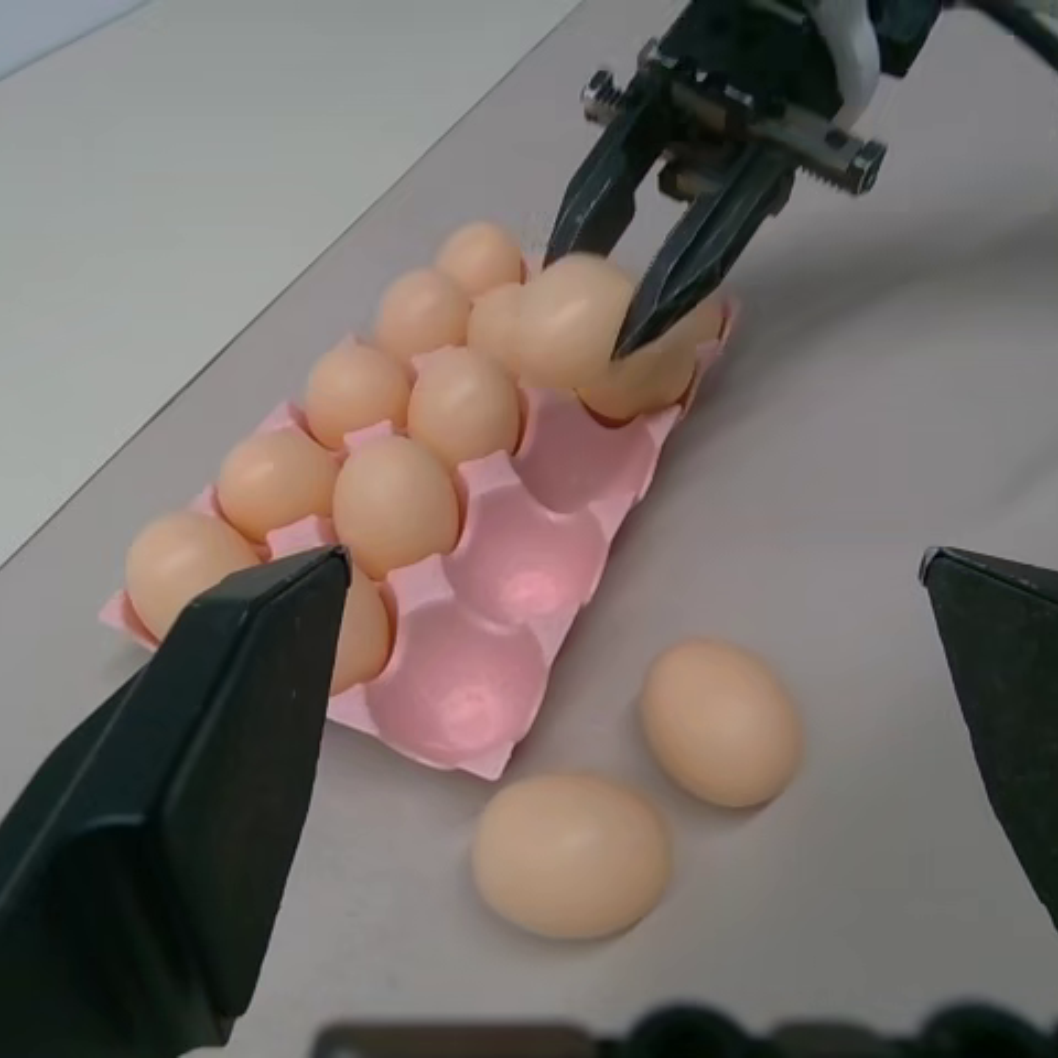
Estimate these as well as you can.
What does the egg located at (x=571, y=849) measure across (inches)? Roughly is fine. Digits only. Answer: 2
